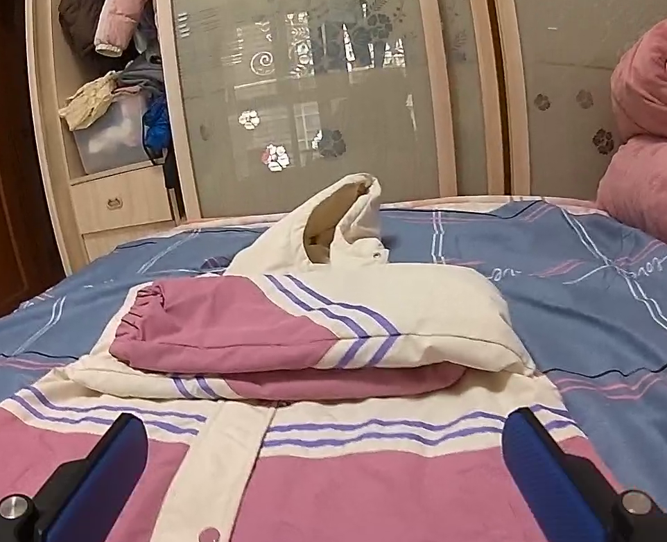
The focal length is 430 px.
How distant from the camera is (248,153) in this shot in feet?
3.94

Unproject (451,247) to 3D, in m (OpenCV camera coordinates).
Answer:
(0.212, -0.044, 0.751)

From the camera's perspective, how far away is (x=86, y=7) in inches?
44.73

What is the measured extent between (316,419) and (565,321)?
1.038 feet

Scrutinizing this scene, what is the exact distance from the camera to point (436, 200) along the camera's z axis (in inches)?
43.57

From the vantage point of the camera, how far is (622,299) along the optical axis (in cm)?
48.3

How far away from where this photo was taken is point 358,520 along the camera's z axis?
22.1 cm

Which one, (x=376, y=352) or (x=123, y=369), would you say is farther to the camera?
(x=123, y=369)

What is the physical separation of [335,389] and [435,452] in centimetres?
11.0

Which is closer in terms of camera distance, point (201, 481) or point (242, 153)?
point (201, 481)

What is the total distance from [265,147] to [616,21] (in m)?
1.14

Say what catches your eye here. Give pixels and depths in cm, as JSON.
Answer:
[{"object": "hood", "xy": [340, 215], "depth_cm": 69.4}, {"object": "sliding-door wardrobe", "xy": [335, 49], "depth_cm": 107.1}]

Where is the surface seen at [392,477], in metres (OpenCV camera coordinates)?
(0.038, 0.132, 0.250)

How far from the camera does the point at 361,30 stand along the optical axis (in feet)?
3.42

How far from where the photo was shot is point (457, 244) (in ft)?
2.52

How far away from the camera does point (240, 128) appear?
3.859 ft

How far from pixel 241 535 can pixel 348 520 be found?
66mm
